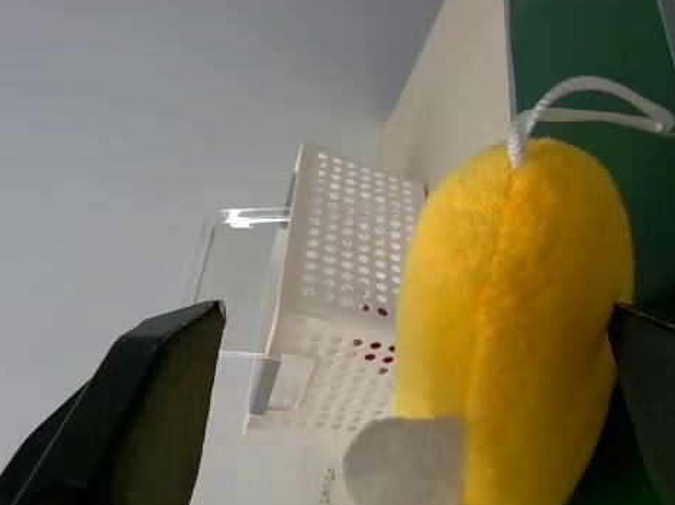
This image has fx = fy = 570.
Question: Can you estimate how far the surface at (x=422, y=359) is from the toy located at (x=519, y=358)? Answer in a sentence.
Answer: The real-world distance between the toy located at (x=519, y=358) and the surface at (x=422, y=359) is approximately 2.0 cm.

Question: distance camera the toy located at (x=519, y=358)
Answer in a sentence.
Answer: Seen from the camera, the toy located at (x=519, y=358) lies at a depth of 9.4 cm.

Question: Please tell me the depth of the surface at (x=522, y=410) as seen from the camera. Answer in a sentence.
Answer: From the lens, the surface at (x=522, y=410) is about 9.7 cm away.

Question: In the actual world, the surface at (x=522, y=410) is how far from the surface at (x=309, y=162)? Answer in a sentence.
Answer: In the real scene, the surface at (x=522, y=410) and the surface at (x=309, y=162) are separated by 43.3 cm, point to point.

